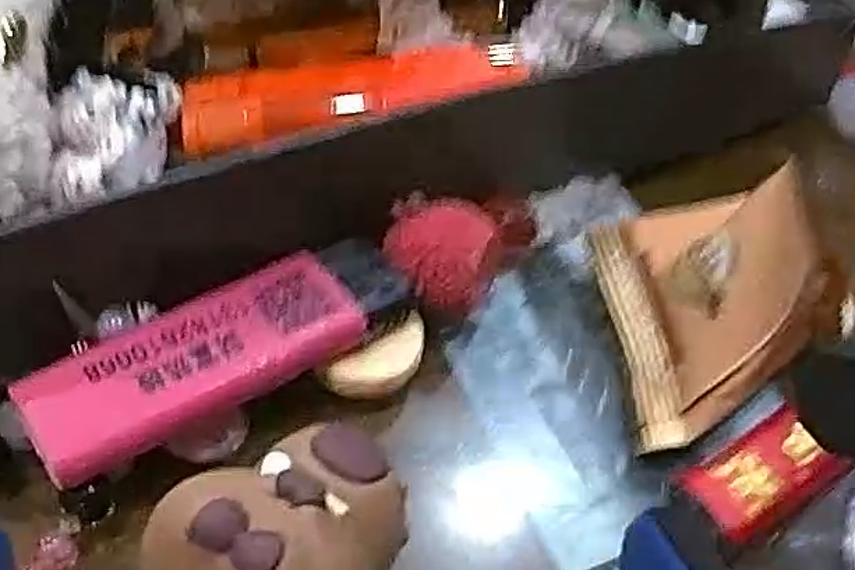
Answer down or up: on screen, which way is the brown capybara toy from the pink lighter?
down

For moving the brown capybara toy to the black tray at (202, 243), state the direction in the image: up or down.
up

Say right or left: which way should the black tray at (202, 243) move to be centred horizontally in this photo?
right

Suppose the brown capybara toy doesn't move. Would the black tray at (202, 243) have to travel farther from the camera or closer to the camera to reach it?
closer

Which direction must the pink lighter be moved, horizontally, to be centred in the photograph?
right

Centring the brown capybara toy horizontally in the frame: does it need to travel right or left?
right

